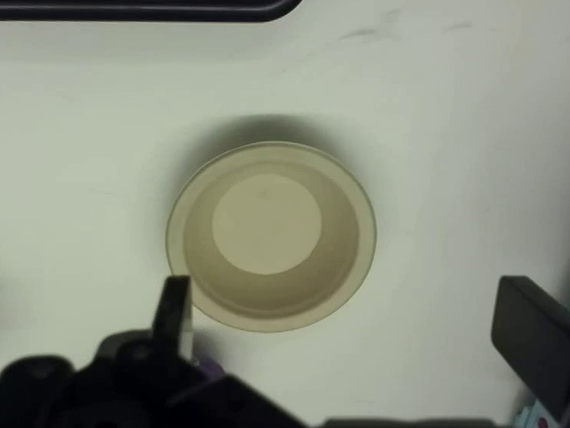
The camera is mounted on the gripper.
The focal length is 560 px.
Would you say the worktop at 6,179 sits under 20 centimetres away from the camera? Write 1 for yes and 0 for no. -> 0
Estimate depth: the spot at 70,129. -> The camera is 40.5 centimetres from the spot at 70,129.
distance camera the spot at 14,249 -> It's about 43.6 centimetres away.
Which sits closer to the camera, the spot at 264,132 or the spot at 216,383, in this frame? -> It's the spot at 216,383.
